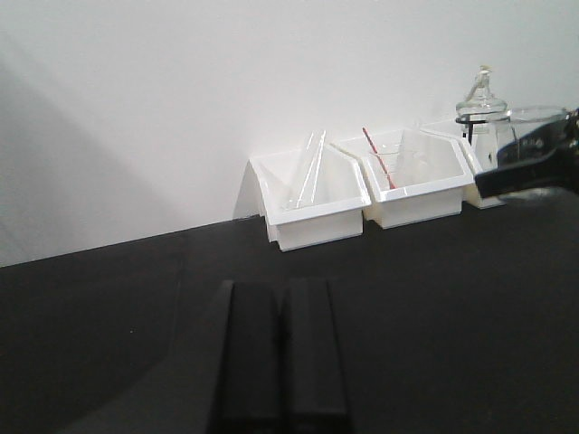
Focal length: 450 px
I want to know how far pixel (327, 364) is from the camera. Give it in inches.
About 3.2 inches from the camera.
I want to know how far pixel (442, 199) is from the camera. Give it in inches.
About 26.7 inches from the camera.
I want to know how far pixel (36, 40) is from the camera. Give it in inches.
About 28.5 inches from the camera.
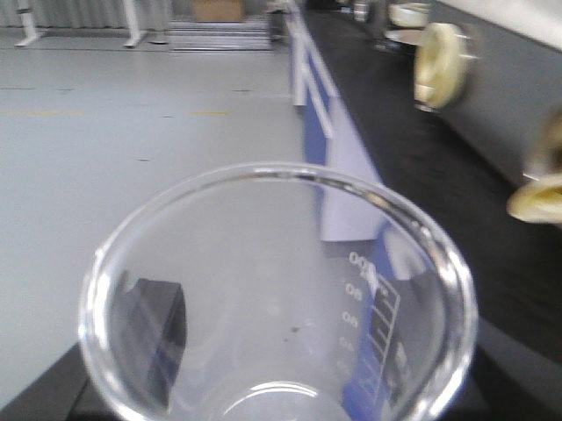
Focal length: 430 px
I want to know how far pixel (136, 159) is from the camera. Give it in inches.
About 92.3 inches from the camera.
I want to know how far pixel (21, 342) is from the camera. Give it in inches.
About 52.6 inches from the camera.
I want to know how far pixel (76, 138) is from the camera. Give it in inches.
About 100.2 inches from the camera.
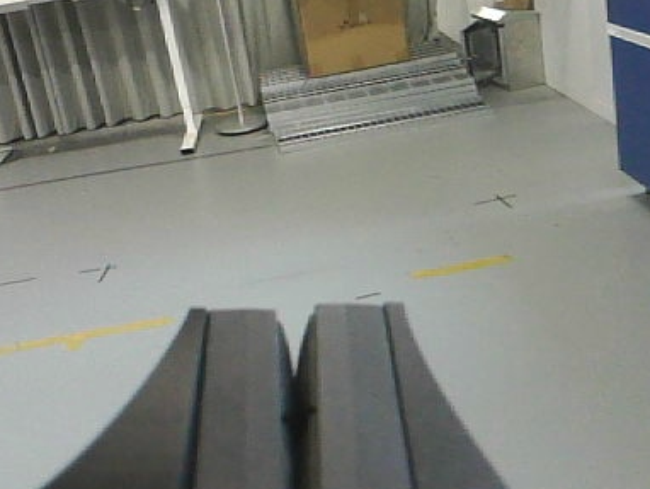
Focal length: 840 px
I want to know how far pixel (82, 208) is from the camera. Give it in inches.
About 130.9 inches from the camera.
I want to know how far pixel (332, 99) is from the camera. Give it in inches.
About 149.2 inches from the camera.
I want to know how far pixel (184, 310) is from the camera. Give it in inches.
About 91.7 inches from the camera.
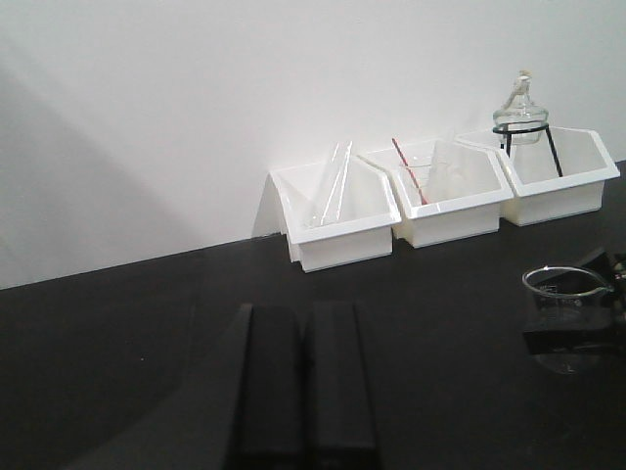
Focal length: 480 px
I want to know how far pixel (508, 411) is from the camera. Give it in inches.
About 14.2 inches from the camera.
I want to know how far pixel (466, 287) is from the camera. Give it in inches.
About 21.7 inches from the camera.
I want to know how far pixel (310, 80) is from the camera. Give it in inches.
About 31.5 inches from the camera.
